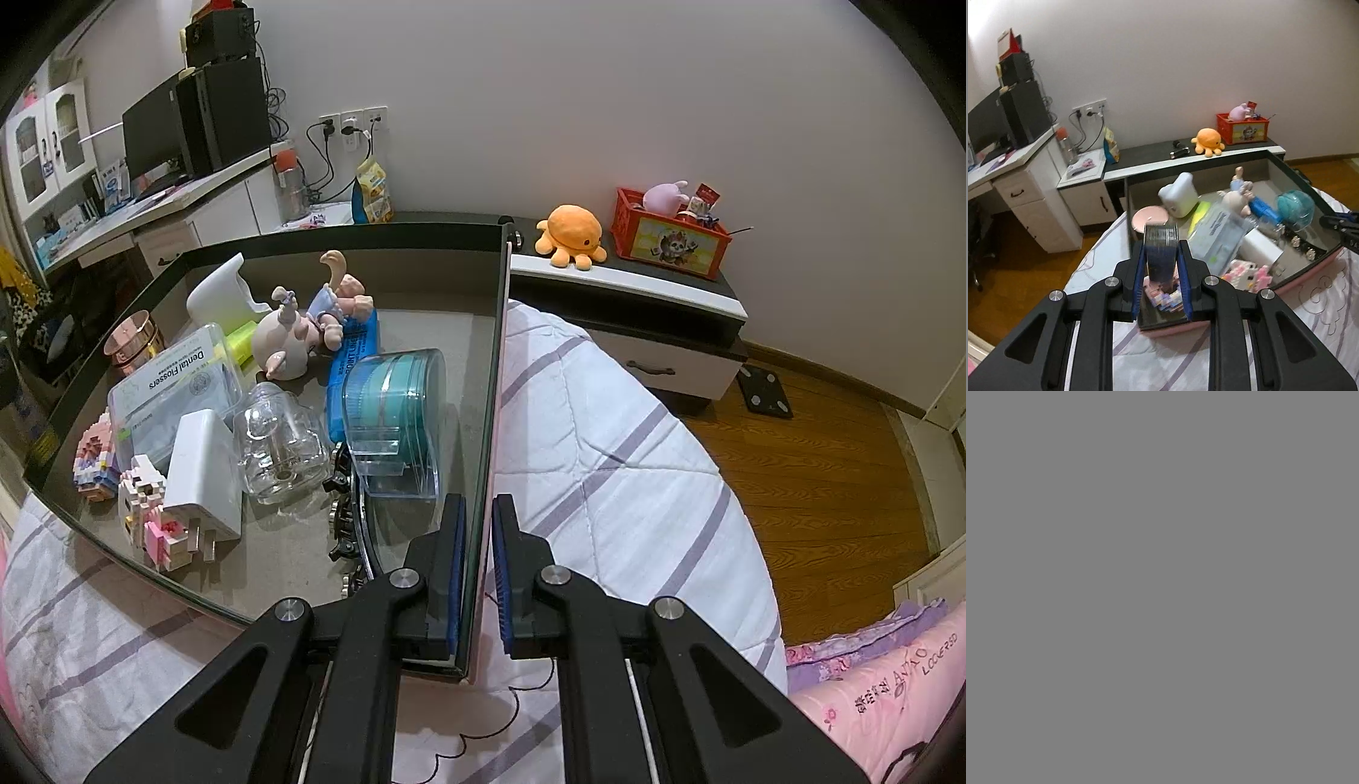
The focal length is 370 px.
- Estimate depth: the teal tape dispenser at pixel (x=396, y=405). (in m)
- About 0.132 m
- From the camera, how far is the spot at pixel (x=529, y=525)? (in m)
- About 0.153 m
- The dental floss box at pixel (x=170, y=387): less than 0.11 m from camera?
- No
